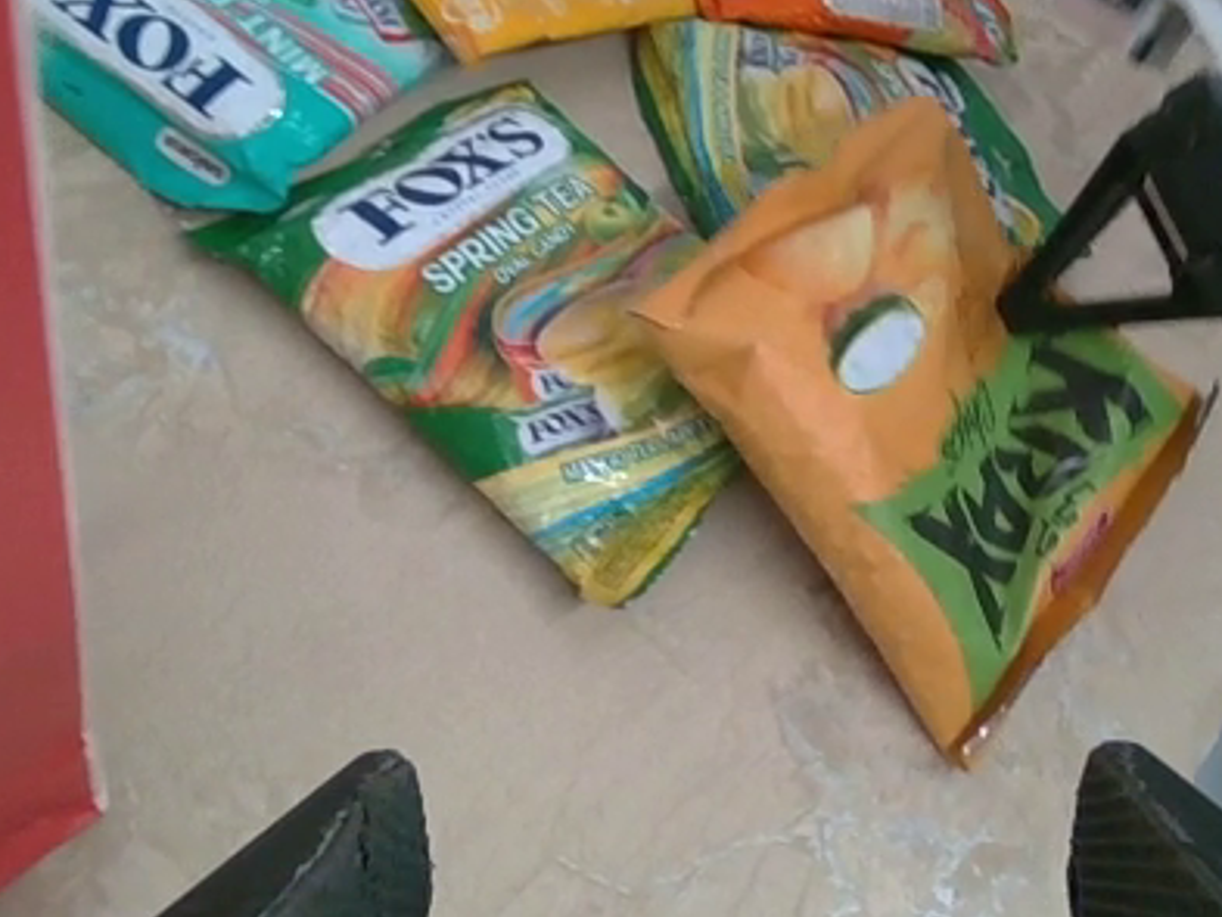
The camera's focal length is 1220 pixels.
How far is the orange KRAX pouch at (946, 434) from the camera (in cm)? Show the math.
Physical size ~ 16.5 cm
Edge pixels: (741, 215), (1100, 598)
Size in the image = sqrt((1100 - 741)**2 + (598 - 215)**2) = 525 px
Distance from the camera = focal length * physical size / size in the image = 1220 * 16.5 / 525 = 38.3 cm
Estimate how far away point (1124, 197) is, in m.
0.37
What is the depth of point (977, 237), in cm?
39.8
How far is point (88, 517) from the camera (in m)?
0.31
